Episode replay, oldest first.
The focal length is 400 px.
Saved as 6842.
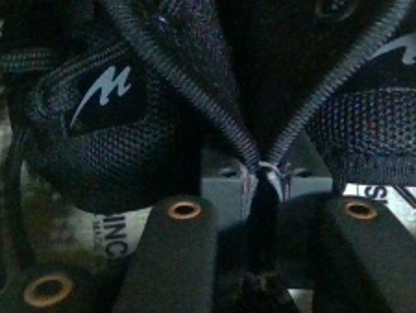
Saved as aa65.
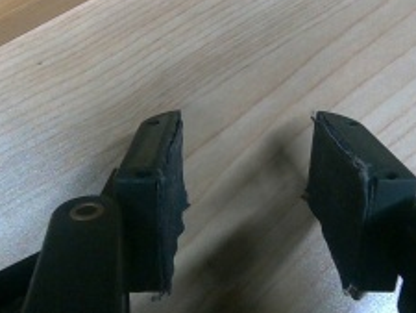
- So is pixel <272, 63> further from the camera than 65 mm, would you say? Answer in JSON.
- {"answer": true}
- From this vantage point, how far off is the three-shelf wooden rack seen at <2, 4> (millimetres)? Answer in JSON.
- {"answer_mm": 117}
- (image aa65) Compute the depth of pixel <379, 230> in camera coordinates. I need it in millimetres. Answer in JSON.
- {"answer_mm": 72}
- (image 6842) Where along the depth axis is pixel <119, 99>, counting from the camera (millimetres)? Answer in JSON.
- {"answer_mm": 91}
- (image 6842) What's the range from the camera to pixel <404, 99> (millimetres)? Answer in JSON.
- {"answer_mm": 89}
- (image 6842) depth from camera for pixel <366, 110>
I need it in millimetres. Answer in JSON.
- {"answer_mm": 89}
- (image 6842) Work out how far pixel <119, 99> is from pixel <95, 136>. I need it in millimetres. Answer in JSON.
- {"answer_mm": 10}
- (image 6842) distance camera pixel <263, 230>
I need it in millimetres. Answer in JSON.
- {"answer_mm": 86}
